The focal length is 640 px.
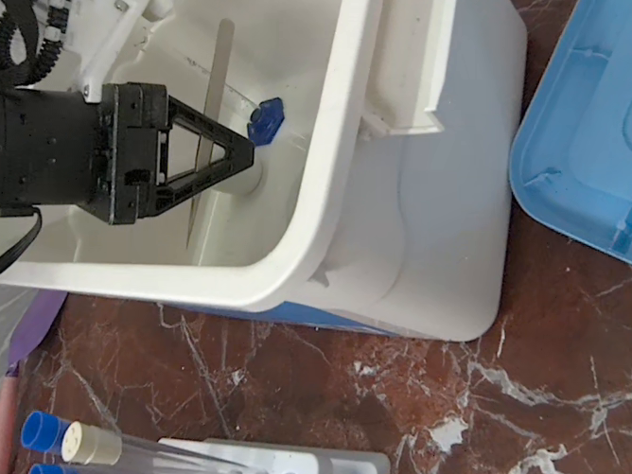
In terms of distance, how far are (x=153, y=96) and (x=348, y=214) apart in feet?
0.441

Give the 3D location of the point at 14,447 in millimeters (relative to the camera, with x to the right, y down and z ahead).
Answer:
(-304, 194, 651)

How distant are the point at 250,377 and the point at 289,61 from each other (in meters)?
0.229

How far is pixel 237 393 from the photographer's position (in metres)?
0.463

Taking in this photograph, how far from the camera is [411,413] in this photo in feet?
1.204

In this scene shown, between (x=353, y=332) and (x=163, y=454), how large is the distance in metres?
0.143

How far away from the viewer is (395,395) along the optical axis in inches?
14.79

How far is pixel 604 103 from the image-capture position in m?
0.334

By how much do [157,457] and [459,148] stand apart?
19.6cm

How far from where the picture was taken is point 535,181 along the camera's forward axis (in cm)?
34.6

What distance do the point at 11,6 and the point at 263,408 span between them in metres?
0.281

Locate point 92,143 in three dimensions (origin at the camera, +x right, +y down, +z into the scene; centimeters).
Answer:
(-11.5, -4.6, 32.0)

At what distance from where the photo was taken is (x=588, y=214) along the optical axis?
1.064 feet

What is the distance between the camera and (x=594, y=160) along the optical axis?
0.330m

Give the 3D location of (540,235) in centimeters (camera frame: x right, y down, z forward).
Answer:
(11.7, -0.3, 34.5)

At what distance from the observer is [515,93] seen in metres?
0.361

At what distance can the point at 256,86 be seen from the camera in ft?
1.803

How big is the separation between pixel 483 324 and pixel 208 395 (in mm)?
232
